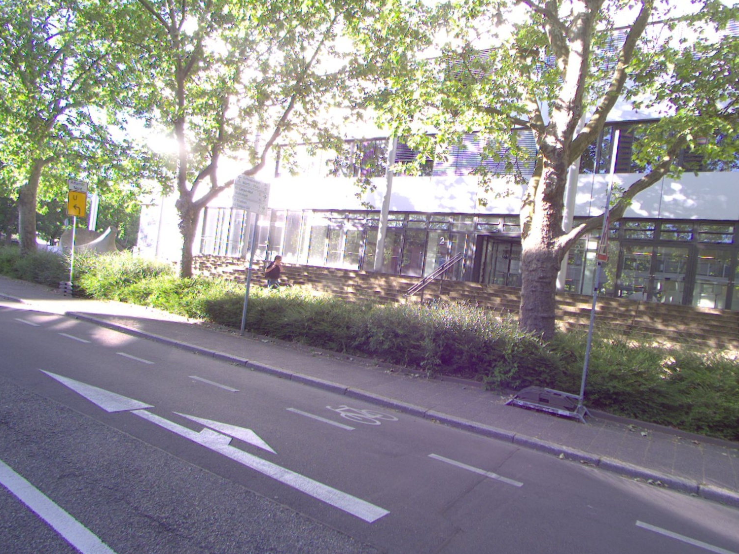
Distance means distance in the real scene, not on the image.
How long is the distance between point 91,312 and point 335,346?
6821 millimetres

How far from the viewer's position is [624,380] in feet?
24.1

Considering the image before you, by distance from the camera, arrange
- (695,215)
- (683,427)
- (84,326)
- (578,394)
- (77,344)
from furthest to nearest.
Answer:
(695,215) > (84,326) > (77,344) > (578,394) > (683,427)

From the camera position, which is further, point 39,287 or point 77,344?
point 39,287

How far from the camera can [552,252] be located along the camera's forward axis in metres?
8.47

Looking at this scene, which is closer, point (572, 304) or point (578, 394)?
point (578, 394)

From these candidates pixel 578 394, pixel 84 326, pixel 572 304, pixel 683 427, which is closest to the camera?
pixel 683 427

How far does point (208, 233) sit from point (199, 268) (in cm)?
1036

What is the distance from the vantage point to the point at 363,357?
9743 millimetres

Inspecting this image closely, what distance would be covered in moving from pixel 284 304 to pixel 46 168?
15.9 m

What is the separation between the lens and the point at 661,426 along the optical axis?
6818mm

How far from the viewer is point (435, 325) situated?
352 inches

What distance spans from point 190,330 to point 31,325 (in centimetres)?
299

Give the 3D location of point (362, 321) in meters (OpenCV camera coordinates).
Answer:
(-0.15, 0.91, 10.20)

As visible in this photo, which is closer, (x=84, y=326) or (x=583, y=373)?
(x=583, y=373)

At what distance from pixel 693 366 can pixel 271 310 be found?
8654mm

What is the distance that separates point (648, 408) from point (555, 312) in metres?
2.19

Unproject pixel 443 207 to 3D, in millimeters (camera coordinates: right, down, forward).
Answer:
(3568, -3195, 23264)

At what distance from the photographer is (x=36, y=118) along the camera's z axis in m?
16.9

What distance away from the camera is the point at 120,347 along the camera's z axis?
29.1 ft

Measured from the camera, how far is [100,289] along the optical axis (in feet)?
48.8

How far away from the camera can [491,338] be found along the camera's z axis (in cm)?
837

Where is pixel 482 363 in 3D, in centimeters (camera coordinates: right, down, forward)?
(199, 147, 843)
